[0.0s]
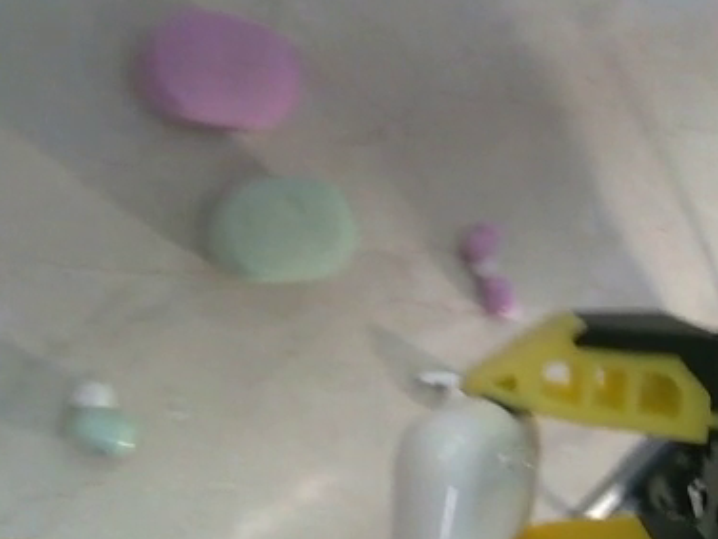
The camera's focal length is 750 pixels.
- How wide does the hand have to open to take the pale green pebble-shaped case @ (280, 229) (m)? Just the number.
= 0.040
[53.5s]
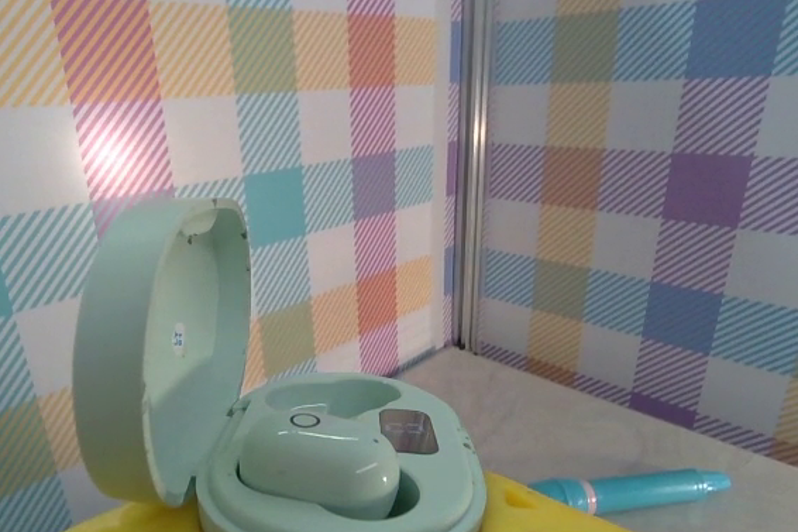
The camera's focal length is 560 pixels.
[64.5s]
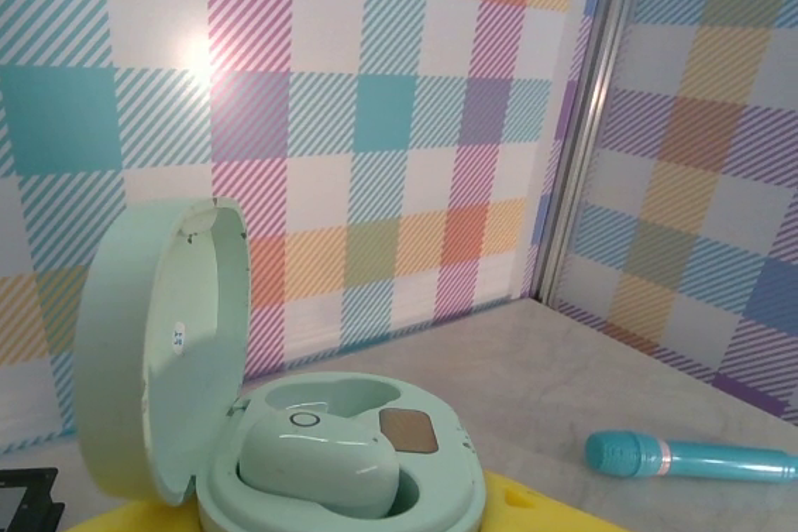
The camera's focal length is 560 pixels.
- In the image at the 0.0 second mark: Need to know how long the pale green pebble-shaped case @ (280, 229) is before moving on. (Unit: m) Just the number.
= 0.060
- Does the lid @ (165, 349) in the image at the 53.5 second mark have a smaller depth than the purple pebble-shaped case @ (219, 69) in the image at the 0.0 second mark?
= yes
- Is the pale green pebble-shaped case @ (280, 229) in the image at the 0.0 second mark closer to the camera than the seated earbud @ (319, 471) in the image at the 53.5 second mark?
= no
